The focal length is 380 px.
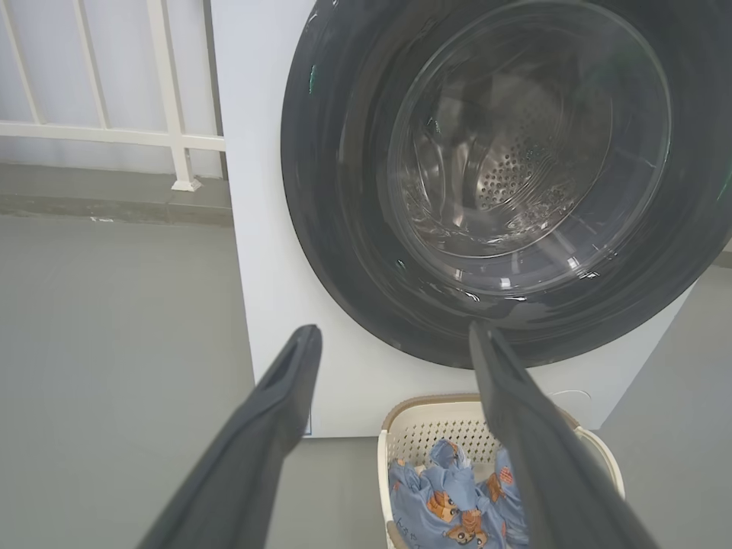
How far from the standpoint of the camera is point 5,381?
64.8 cm

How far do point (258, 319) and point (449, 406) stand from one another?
0.29m

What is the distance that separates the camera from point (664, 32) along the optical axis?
10.91 inches

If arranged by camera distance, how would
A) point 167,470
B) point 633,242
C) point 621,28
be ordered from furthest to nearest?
point 167,470 > point 633,242 > point 621,28

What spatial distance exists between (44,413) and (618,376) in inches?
35.07

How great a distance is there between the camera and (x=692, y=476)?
0.56 meters

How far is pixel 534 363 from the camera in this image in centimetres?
45.5

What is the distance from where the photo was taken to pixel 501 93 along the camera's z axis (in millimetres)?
352

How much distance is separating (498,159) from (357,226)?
0.17 meters

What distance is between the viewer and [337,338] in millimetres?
468

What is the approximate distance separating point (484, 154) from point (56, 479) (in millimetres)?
687

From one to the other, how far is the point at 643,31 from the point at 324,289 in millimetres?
387

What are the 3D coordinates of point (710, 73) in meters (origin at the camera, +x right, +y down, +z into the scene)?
(0.302, -0.178, 0.285)

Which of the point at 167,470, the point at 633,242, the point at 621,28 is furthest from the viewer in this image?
the point at 167,470

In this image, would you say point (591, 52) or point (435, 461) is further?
point (435, 461)

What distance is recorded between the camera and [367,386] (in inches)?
20.43

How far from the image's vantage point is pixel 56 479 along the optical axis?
524 mm

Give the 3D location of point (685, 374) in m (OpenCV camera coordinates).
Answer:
(0.723, 0.228, 0.766)

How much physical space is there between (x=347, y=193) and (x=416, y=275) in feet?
0.41

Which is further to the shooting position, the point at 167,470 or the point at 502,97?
the point at 167,470

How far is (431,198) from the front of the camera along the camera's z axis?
0.41 m

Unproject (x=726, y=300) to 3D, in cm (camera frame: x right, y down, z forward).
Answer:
(113.1, 8.5, 104.0)
